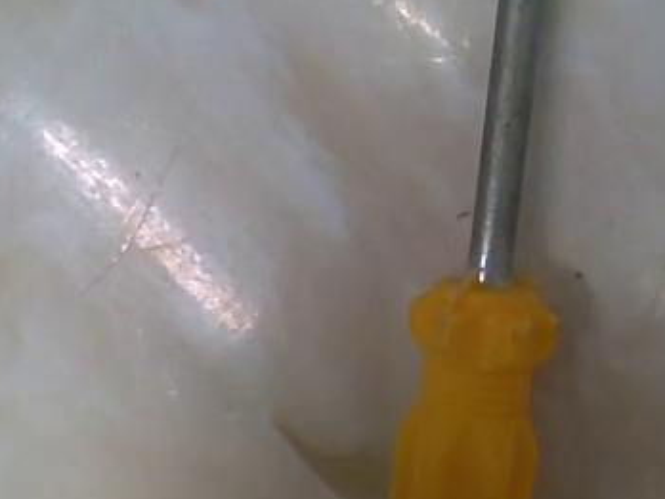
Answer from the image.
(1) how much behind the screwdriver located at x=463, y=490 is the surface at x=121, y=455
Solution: ~0.028 m.
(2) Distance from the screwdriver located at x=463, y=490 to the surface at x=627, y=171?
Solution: ~0.043 m.
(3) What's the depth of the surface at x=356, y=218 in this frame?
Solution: ~0.098 m.
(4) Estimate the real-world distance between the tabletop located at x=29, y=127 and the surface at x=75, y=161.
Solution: ~0.008 m.
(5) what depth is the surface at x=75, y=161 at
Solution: ~0.106 m.
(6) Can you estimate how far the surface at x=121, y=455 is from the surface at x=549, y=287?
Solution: ~0.066 m.
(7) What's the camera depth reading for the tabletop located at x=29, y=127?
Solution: ~0.107 m.
